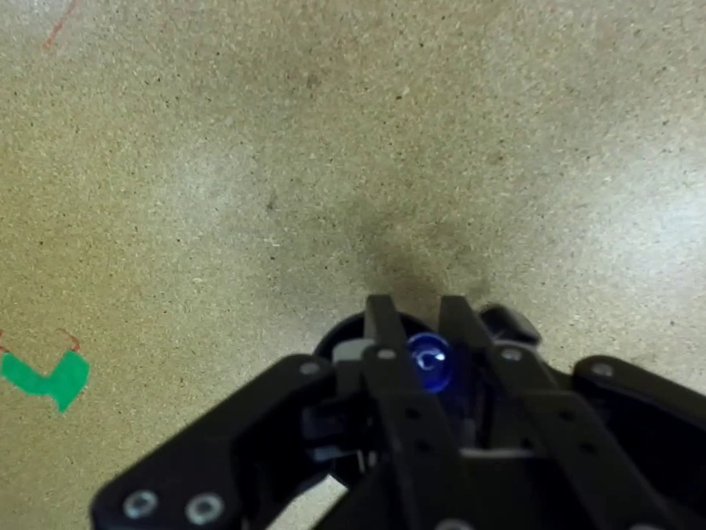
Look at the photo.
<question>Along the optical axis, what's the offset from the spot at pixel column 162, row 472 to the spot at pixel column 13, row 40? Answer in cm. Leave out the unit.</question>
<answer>21.6</answer>
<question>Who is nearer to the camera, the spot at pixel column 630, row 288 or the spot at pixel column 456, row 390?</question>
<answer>spot at pixel column 456, row 390</answer>
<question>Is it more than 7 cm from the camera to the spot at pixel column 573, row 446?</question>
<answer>yes</answer>
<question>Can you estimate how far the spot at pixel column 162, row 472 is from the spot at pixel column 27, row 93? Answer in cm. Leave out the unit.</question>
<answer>31.1</answer>
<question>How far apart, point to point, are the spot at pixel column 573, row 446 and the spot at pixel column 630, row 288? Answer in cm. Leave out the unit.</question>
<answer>24.7</answer>
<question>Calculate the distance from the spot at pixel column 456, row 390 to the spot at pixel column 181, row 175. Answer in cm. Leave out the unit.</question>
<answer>23.2</answer>
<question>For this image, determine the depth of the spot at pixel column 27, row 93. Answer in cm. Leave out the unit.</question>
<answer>31.3</answer>
